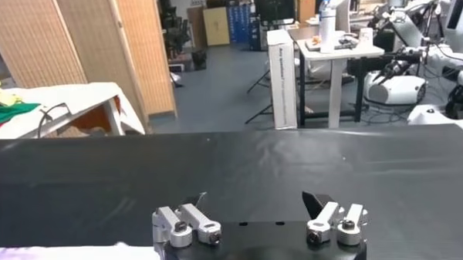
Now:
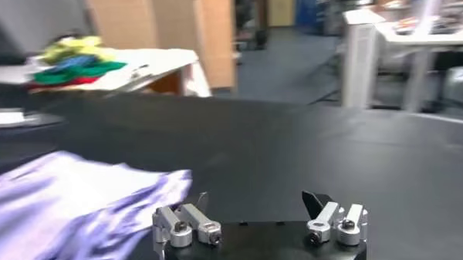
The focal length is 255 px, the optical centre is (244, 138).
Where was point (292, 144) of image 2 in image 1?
[200, 177]
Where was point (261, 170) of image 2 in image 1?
hidden
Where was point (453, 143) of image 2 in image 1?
[341, 154]
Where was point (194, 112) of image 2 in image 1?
[106, 153]
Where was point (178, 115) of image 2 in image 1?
[89, 159]
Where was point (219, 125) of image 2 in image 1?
[131, 165]
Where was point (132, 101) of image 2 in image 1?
[39, 148]
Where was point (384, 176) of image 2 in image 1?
[280, 197]
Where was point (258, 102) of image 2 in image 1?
[175, 135]
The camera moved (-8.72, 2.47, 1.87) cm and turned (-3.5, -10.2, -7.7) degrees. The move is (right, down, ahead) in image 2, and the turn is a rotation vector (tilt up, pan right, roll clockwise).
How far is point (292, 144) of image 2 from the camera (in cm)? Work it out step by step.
Match in image 1: (200, 177)
Lens distortion: small
Without the rotation = (200, 177) rotated by (3.5, 10.2, 7.7) degrees = (242, 158)
Parallax in x = 242 − 292 = -50 px
Pixels from centre = 242 − 244 = -2 px
Depth = (focal length × move right − pixels from centre × move ahead) / parallax = (255 × (-8.72) − (-2) × 1.87) / (-50) = (-2223.6 − (-3.74)) / (-50) = -2219.86 / (-50) = 44.4 cm
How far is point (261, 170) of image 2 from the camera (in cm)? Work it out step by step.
Match in image 1: hidden, so can't triangulate
Estimated depth ≈ 39.8 cm
